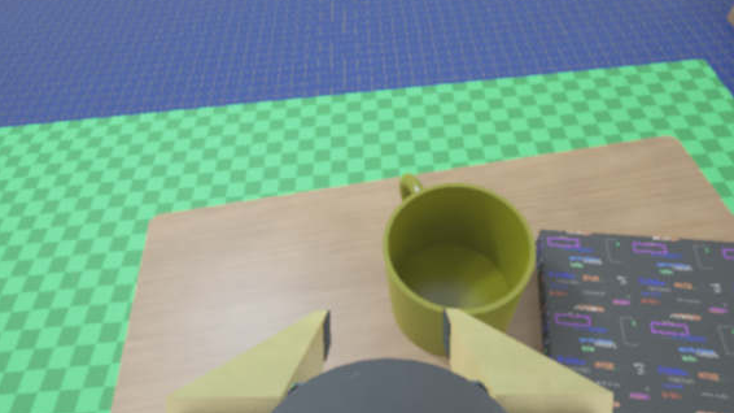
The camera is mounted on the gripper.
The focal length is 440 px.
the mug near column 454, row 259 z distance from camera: 343mm
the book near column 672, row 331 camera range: 279mm
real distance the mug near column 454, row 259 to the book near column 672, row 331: 148mm
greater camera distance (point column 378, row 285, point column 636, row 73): point column 636, row 73
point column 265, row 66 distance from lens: 1910mm
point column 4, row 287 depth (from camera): 376mm
